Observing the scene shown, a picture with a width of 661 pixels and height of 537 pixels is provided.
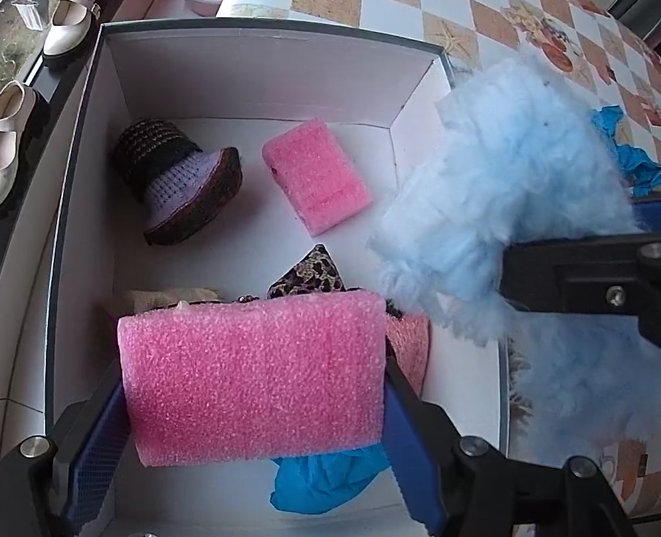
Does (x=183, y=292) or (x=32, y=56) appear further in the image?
(x=32, y=56)

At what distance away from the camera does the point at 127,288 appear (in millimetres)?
233

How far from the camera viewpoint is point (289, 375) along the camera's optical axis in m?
0.098

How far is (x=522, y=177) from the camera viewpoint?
7.9 cm

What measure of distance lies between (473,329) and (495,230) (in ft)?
0.105

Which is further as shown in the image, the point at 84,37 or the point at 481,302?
the point at 84,37

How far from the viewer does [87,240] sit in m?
0.174

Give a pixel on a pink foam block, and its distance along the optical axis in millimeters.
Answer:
[254, 379], 96 millimeters

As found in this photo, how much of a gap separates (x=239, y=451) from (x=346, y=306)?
0.154 ft

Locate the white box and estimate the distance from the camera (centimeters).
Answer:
(264, 40), 20.5 centimeters

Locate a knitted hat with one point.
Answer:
(184, 187)

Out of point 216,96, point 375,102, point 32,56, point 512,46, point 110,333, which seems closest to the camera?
point 110,333

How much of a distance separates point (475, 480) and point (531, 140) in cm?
7.0

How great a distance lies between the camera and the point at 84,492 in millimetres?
61

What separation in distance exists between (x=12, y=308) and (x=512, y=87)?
84.0 centimetres

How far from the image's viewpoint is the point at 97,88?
6.75 inches

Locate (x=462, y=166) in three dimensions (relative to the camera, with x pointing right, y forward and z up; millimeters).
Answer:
(29, 83, 21)

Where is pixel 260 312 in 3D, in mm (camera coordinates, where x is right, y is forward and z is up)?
(-17, 99, -11)

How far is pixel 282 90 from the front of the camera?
0.254 metres

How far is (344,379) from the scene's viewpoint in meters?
0.101
